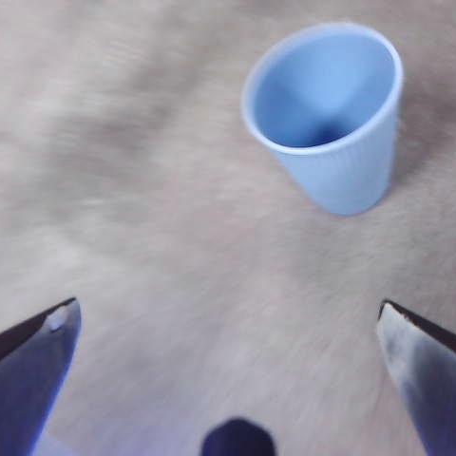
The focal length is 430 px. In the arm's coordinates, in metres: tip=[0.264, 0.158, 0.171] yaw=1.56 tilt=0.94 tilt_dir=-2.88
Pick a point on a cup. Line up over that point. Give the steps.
Cup: at (320, 102)
Spot straight below the gripper: (318, 390)
Gap right in the picture ≈ 0.028 m
Gap up in the picture ≈ 0.166 m
Picture right, in the arm's axes = (cos(yaw), sin(yaw)) = (cos(1.56), sin(1.56)) = (0.011, 1.000)
Picture up, in the arm's axes = (-sin(yaw), cos(yaw)) = (-1.000, 0.011)
Move = gap right × picture right + gap up × picture up = 0.028 × (0.011, 1.000) + 0.166 × (-1.000, 0.011) = (-0.166, 0.030) m
New position = tip + move = (0.264, 0.158) + (-0.166, 0.030) = (0.098, 0.188) m
Length of the move = √((-0.166)² + 0.030²) = 0.169 m
Already lined up (within 0.02 m)? 0.169 ≥ 0.02, so no
